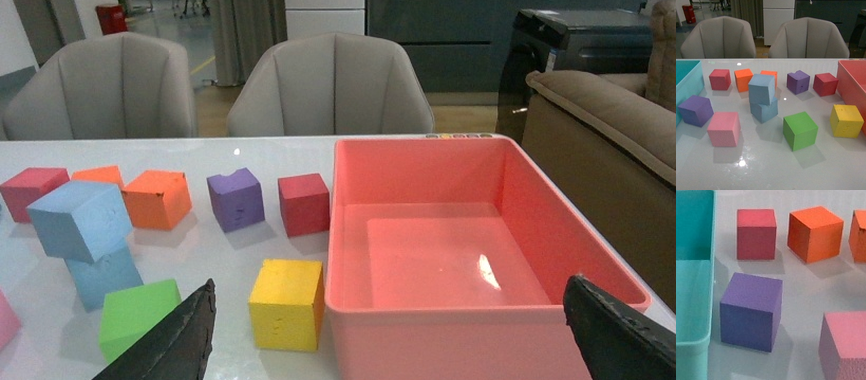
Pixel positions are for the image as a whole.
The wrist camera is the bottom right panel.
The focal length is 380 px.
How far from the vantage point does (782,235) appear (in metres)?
0.655

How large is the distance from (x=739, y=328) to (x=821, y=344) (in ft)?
0.289

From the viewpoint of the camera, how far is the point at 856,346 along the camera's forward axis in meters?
0.365

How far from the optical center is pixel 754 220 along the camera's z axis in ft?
1.838

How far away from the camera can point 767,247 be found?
0.572 m

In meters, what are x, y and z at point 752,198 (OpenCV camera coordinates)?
(-0.038, -0.184, 0.786)

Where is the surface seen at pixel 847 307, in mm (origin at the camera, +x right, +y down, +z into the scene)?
(97, 28, 510)

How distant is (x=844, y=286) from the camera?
0.546m

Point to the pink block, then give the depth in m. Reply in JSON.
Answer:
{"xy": [860, 354], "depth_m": 0.357}

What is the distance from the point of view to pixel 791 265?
58.0cm

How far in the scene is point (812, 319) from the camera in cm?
48.8

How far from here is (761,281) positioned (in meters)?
0.437

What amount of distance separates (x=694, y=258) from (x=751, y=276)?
168mm
